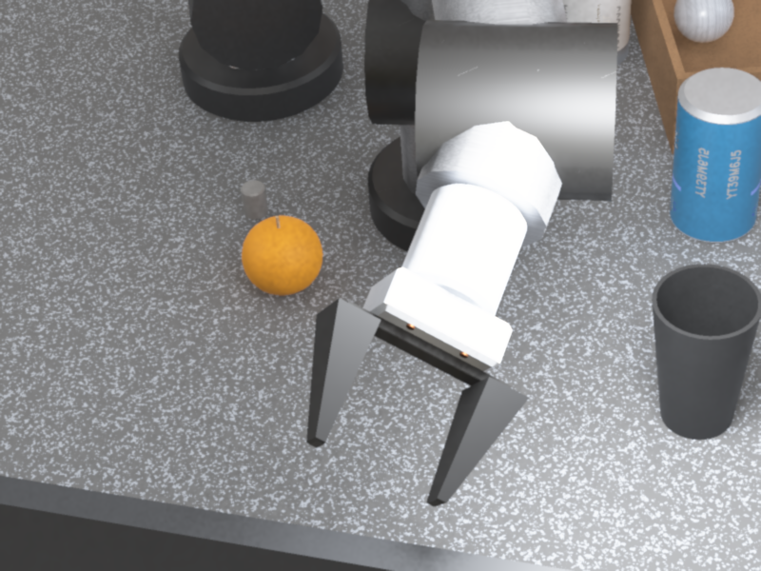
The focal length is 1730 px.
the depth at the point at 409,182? Roughly 4 ft
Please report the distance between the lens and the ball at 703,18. Roughly 5 ft
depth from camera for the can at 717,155 Roughly 4 ft
